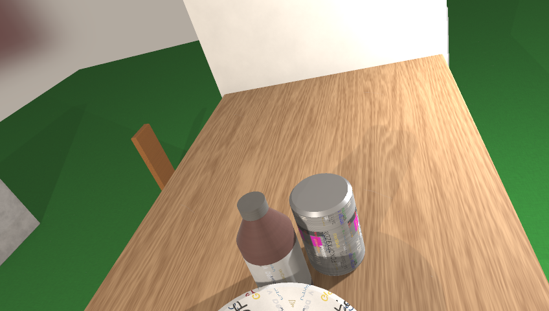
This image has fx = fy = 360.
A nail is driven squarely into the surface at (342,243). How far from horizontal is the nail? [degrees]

about 0°

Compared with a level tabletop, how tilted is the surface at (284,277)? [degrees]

about 90°

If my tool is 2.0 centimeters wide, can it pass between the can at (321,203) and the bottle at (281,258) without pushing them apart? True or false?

false

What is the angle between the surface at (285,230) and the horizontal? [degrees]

about 58°

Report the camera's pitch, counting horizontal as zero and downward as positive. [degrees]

about 32°

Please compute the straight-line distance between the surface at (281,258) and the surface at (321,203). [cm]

about 7.4 centimeters

